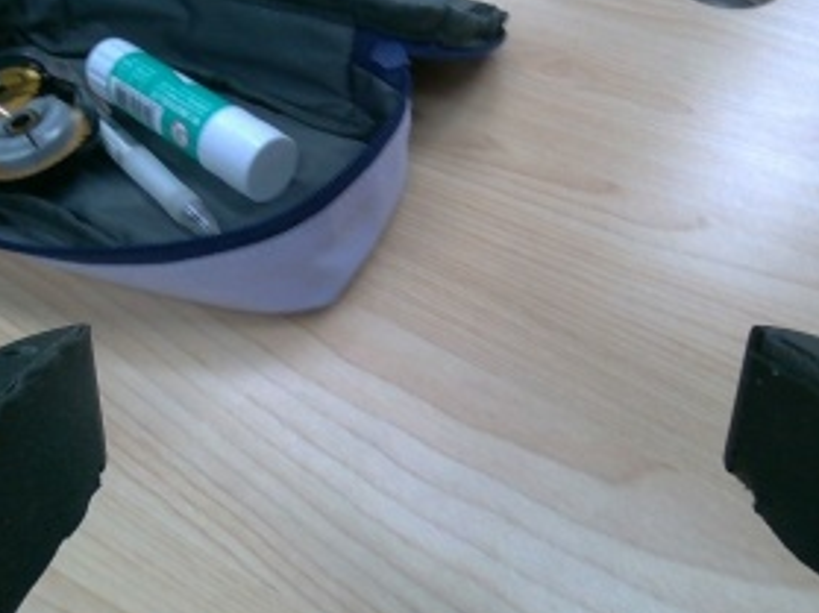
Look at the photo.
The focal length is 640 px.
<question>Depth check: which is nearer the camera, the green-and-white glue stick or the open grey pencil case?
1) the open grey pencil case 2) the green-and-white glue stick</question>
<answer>1</answer>
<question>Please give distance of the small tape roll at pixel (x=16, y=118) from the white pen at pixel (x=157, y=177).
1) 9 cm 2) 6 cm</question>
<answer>2</answer>
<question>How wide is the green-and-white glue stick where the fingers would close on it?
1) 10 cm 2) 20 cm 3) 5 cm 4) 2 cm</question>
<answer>4</answer>
